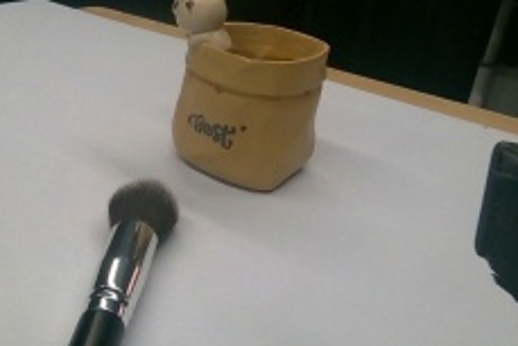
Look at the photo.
Jaw opening for the pot? -> roughly 0.075 meters
Camera-wise, the brush or the pot, which is closer? -> the brush
